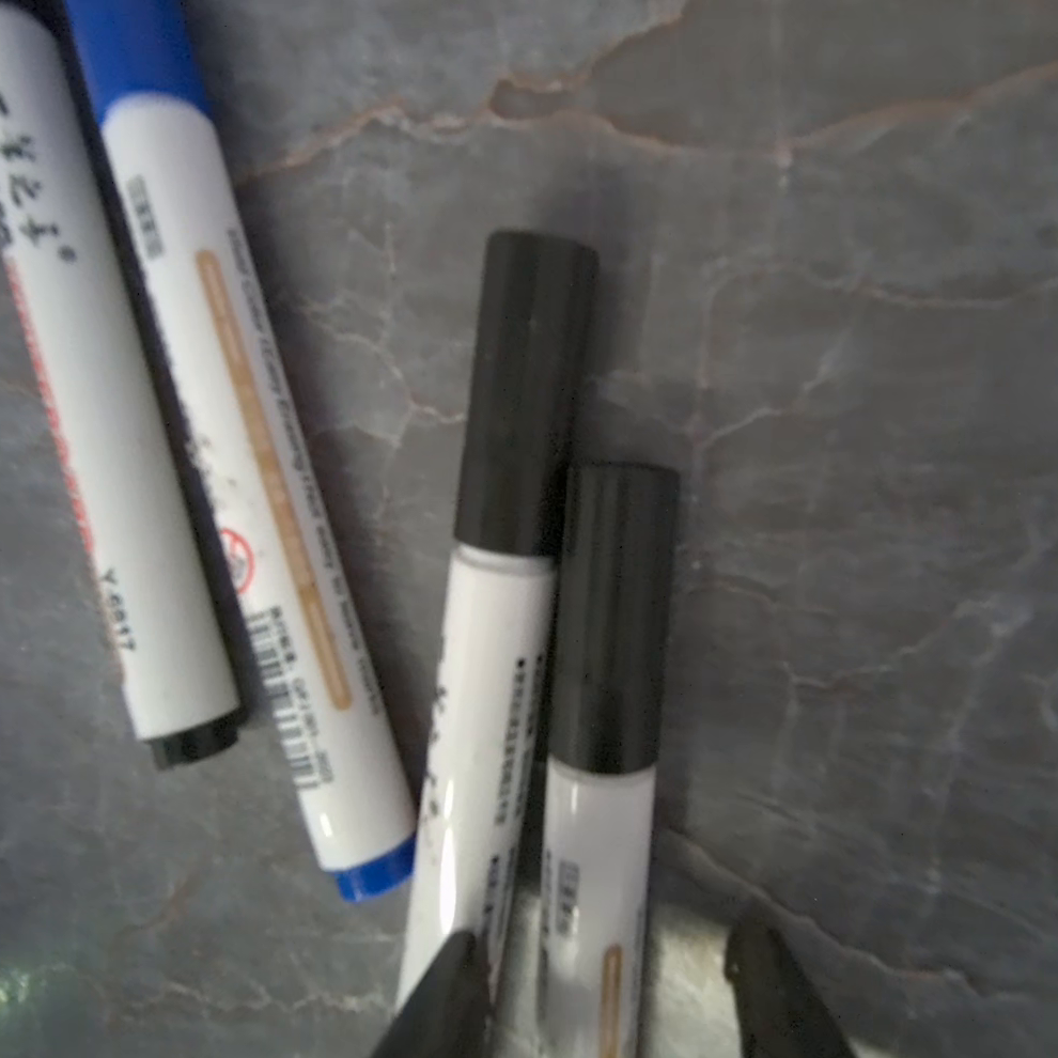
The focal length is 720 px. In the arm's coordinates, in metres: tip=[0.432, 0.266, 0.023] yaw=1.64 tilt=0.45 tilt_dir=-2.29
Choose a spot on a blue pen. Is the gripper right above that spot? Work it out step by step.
Blue pen: at (161, 140)
Going straight down, the gripper lands at: (604, 970)
Offset right in the picture ≈ -0.058 m
Offset up in the picture ≈ 0.100 m
Picture right, in the arm's axes = (cos(yaw), sin(yaw)) = (cos(1.64), sin(1.64)) = (-0.069, 0.998)
Picture up, in the arm's axes = (-sin(yaw), cos(yaw)) = (-0.998, -0.069)
Move = offset right * picture right + offset up * picture up = -0.058 * (-0.069, 0.998) + 0.100 * (-0.998, -0.069) = (-0.096, -0.065) m
Goal = tip + move = (0.432, 0.266) + (-0.096, -0.065) = (0.336, 0.201) m
Length of the move = sqrt((-0.096)^2 + (-0.065)^2) = 0.116 m
Lined up (within 0.02 m)? 0.116 >= 0.02, so no
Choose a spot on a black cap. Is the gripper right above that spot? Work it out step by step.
Black cap: at (610, 576)
Going straight down, the gripper lands at: (604, 970)
Offset right in the picture ≈ 0.001 m
Offset up in the picture ≈ 0.050 m
Picture right, in the arm's axes = (cos(yaw), sin(yaw)) = (cos(1.64), sin(1.64)) = (-0.069, 0.998)
Picture up, in the arm's axes = (-sin(yaw), cos(yaw)) = (-0.998, -0.069)
Move = offset right * picture right + offset up * picture up = 0.001 * (-0.069, 0.998) + 0.050 * (-0.998, -0.069) = (-0.050, -0.002) m
Goal = tip + move = (0.432, 0.266) + (-0.050, -0.002) = (0.382, 0.264) m
Length of the move = sqrt((-0.050)^2 + (-0.002)^2) = 0.050 m
Lined up (within 0.02 m)? 0.050 >= 0.02, so no
